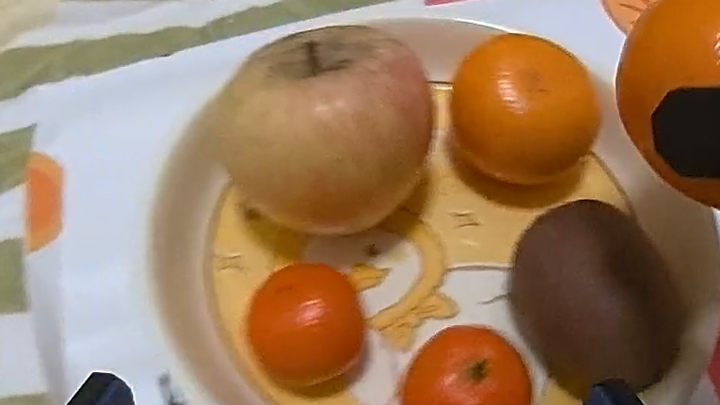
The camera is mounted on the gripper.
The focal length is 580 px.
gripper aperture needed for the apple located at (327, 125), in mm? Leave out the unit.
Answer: 68
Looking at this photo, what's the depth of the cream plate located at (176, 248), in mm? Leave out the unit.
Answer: 189
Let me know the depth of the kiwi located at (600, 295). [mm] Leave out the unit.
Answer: 156
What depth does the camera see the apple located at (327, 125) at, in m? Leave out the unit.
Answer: 0.162
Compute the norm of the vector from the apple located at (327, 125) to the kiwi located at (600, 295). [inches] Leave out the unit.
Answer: 3.6
